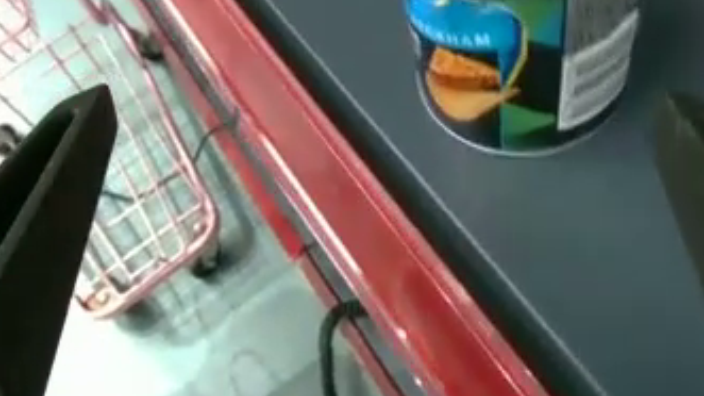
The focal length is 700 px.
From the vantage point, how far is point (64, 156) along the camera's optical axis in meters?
0.10

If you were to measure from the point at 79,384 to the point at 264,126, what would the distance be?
3.747 ft

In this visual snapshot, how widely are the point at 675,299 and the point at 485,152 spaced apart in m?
0.07

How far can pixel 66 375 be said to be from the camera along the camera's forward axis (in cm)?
126.7

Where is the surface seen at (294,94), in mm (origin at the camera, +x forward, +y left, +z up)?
(247, 21, 37)

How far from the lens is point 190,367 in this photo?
1200 mm

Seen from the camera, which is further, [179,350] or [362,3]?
[179,350]

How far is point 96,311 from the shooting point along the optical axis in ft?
4.01

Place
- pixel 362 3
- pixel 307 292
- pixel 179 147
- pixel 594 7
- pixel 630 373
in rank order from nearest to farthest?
pixel 594 7
pixel 630 373
pixel 362 3
pixel 307 292
pixel 179 147

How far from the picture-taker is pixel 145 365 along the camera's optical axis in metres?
1.23

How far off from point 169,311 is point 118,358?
0.401ft

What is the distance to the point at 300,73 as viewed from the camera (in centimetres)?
25.5

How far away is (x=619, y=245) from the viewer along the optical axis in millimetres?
195

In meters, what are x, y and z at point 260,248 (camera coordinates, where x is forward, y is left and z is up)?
(1.240, 0.165, -0.088)

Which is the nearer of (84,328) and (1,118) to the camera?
(84,328)

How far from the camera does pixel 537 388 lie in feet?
0.60

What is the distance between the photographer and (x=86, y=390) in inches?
49.05

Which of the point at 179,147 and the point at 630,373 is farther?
the point at 179,147

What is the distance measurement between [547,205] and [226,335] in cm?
105.7

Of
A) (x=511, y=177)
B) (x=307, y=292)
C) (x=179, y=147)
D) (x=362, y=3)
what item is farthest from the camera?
(x=179, y=147)

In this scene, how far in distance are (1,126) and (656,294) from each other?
60.23 inches

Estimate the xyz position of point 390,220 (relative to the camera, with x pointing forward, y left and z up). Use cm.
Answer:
(21.7, -1.1, -0.7)

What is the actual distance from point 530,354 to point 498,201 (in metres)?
0.04
